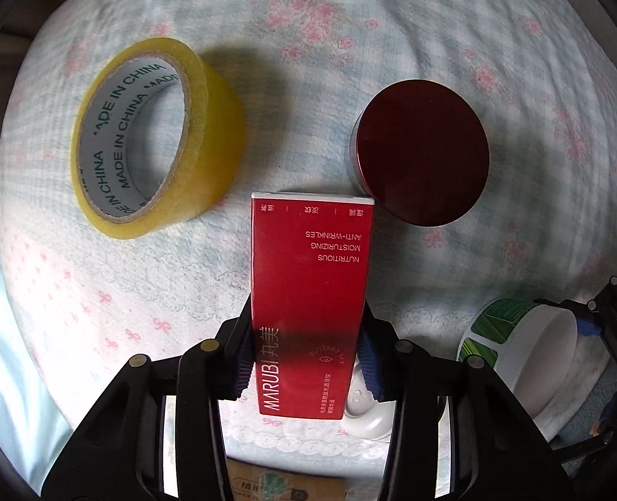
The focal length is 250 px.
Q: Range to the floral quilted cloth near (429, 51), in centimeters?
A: 9 centimeters
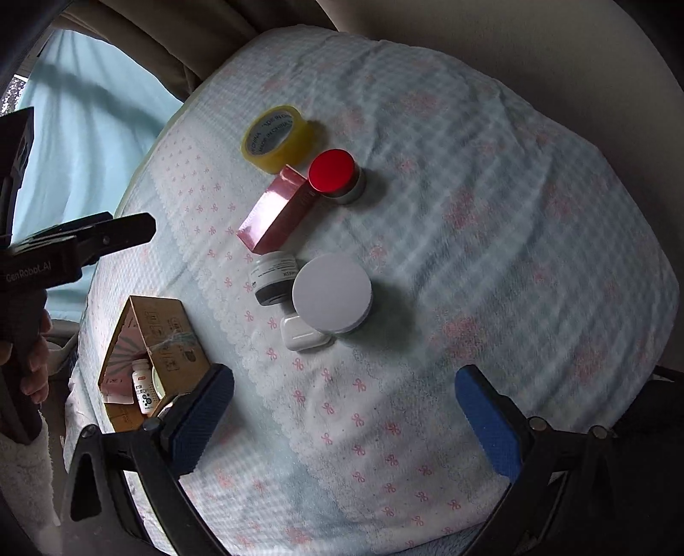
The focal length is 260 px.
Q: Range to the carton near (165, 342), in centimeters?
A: 30 centimeters
